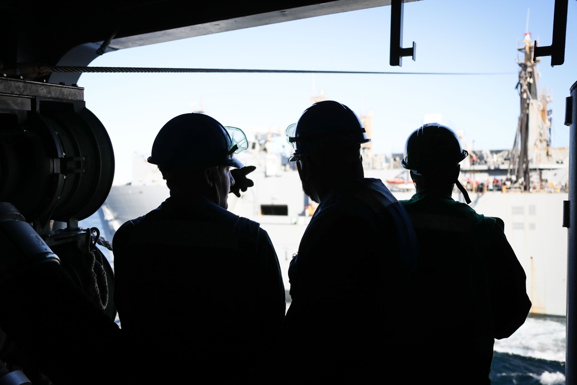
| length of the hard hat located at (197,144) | 1.0 feet |
